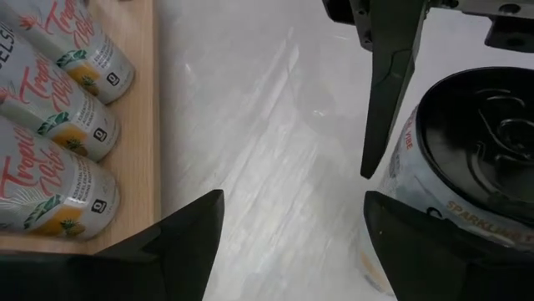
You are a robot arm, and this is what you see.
The can at (54, 23) lies roughly 0.19 m from the fingertips.
